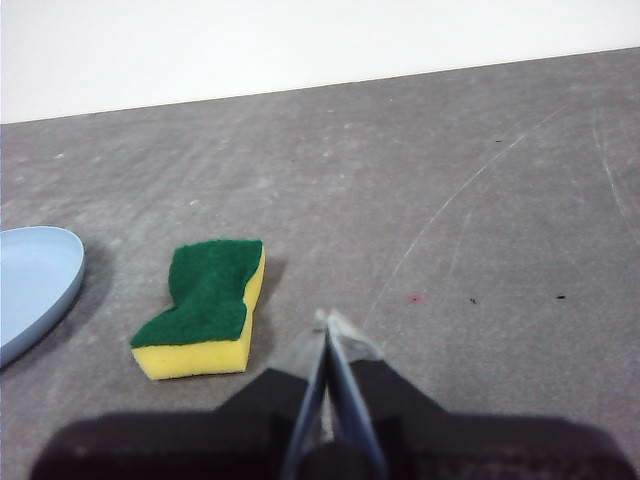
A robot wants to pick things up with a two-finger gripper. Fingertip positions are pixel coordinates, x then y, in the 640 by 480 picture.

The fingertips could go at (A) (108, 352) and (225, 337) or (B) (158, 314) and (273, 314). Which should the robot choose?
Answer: B

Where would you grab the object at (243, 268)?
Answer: [[158, 311], [273, 296]]

